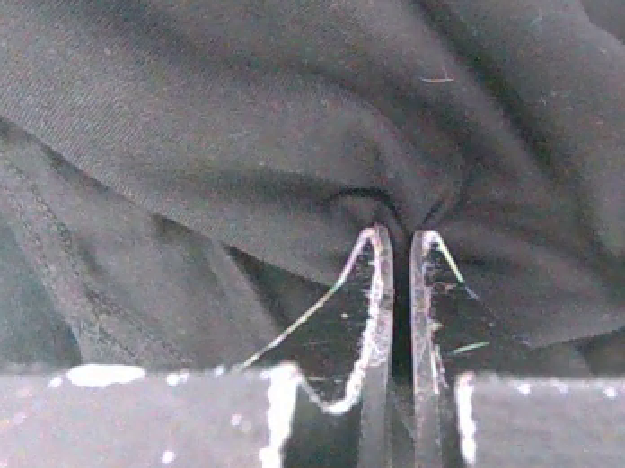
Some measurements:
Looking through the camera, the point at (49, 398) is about 3.6 cm away.
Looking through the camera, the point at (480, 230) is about 14.1 cm away.
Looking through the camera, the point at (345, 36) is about 12.5 cm away.
